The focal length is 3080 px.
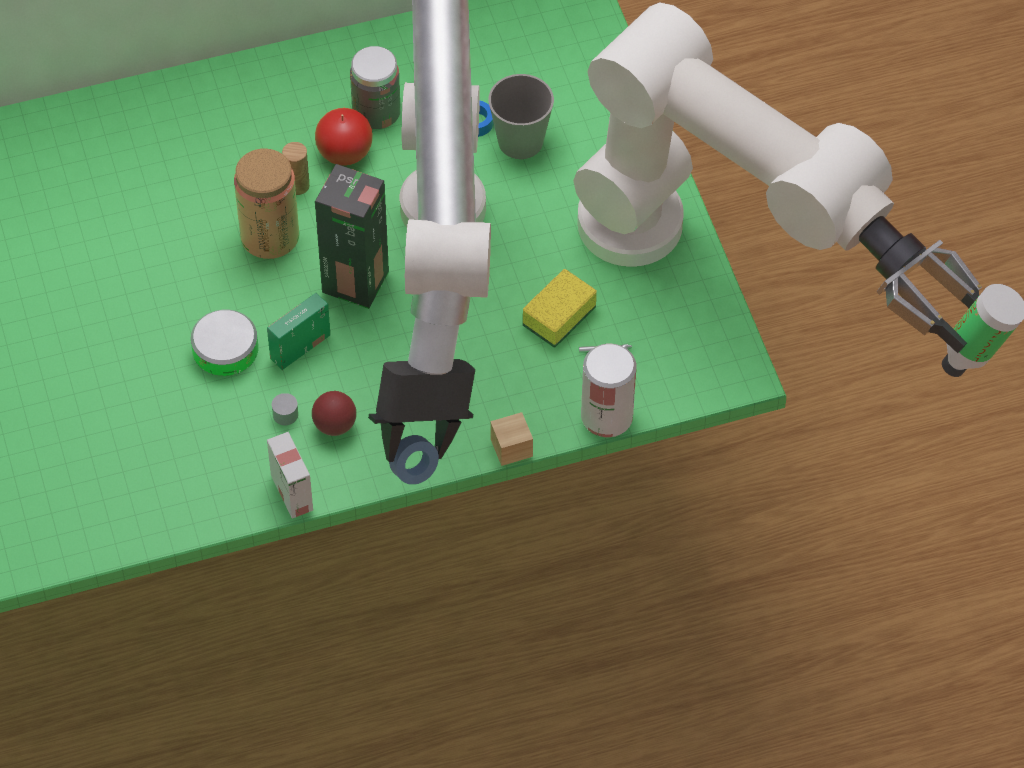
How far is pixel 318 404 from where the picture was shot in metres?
3.850

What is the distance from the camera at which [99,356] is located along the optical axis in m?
3.948

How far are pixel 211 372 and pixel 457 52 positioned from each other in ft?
1.929

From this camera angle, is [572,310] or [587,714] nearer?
[572,310]

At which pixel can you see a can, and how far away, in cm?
(224, 342), 391.9 cm

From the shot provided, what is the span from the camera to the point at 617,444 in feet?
12.768

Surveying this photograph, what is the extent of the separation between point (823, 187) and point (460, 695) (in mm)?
1103

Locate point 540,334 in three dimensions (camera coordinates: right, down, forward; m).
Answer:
(0.037, -0.064, 3.959)

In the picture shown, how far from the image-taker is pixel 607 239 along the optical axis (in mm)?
4011

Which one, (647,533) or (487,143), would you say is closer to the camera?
(487,143)

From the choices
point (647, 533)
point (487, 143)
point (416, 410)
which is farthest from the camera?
point (647, 533)

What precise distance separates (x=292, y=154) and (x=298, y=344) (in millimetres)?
275

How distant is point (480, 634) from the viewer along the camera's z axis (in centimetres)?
447.0

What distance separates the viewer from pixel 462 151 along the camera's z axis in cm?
355.7

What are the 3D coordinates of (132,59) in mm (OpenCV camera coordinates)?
(-515, -440, 4173)

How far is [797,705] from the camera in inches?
173.57

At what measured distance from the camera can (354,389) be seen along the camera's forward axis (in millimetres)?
3922

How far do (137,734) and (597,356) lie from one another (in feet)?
3.313
